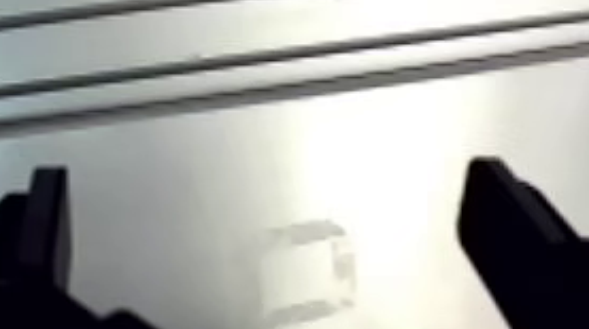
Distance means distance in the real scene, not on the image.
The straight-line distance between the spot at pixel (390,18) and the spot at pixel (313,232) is 179 mm.
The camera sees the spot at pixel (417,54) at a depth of 617 mm.
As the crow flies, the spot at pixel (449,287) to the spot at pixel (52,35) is 405 mm.
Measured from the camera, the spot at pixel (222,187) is 612 mm away.
